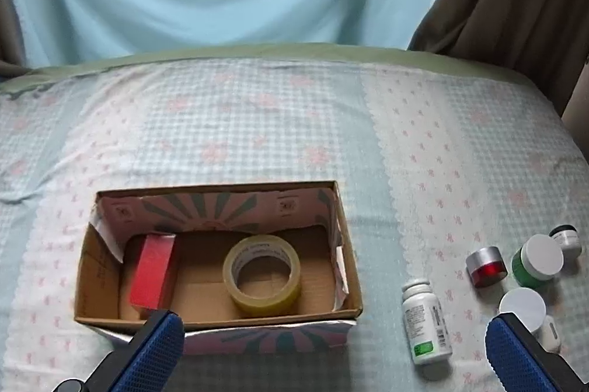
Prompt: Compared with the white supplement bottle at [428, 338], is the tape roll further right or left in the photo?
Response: Left.

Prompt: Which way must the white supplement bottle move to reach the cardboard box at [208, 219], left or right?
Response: Left.

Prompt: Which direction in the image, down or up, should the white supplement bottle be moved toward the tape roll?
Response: Up.

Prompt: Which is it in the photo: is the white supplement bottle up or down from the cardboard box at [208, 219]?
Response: Down.

